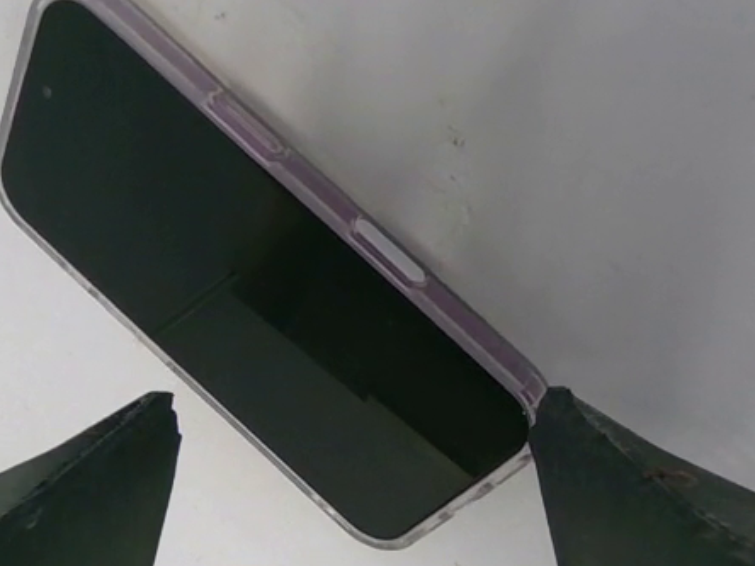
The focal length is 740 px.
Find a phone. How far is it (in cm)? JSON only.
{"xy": [296, 315], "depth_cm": 18.3}
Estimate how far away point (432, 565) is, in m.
0.207
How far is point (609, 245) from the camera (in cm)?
14.2
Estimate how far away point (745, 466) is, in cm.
14.8
